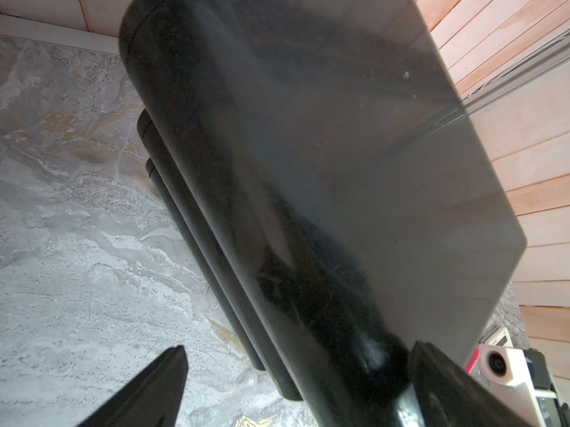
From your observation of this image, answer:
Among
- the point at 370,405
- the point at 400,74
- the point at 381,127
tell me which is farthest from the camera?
the point at 400,74

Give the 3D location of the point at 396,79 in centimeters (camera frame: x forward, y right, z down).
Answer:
(15.4, 7.4, -8.3)

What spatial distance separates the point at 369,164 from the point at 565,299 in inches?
25.42

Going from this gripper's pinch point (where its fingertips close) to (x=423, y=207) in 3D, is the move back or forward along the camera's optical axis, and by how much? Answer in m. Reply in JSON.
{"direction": "forward", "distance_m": 0.041}

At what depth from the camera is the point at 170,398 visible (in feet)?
0.280

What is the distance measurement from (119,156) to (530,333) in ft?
2.661

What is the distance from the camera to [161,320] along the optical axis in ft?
0.720

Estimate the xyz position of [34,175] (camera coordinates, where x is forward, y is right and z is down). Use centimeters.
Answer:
(20.8, -20.3, -2.9)

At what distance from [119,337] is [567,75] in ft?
2.527

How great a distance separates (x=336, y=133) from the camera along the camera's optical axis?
11.5cm

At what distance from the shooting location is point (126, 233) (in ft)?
0.733

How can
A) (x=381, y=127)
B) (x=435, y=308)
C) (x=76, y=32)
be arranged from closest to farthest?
1. (x=435, y=308)
2. (x=381, y=127)
3. (x=76, y=32)

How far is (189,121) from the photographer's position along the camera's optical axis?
0.319ft

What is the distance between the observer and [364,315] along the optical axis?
0.086 meters

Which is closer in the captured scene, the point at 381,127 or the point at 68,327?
the point at 381,127

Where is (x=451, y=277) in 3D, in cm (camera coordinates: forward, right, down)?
(12.8, 9.4, 3.4)

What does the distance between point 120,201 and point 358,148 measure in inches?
8.50

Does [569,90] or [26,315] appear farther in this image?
[569,90]

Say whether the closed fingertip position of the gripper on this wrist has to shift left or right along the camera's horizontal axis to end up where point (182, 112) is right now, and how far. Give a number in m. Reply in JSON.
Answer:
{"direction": "left", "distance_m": 0.046}

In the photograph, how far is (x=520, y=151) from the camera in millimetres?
485

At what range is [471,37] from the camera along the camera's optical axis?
378 mm

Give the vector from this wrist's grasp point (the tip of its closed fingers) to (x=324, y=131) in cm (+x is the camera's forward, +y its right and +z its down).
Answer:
(1.7, 1.3, -8.8)

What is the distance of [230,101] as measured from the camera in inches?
3.71

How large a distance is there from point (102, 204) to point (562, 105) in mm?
741

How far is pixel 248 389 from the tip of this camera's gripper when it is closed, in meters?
0.183

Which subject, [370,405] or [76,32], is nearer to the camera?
[370,405]

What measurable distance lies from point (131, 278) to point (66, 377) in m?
0.075
